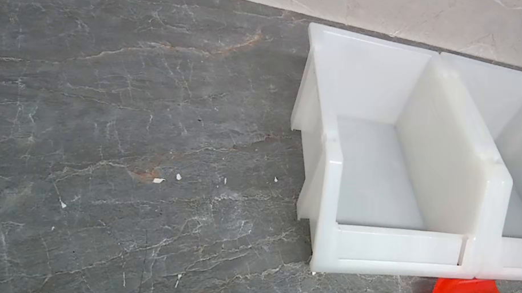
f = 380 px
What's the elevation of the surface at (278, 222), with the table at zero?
0.000 m.
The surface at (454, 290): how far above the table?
0.017 m.
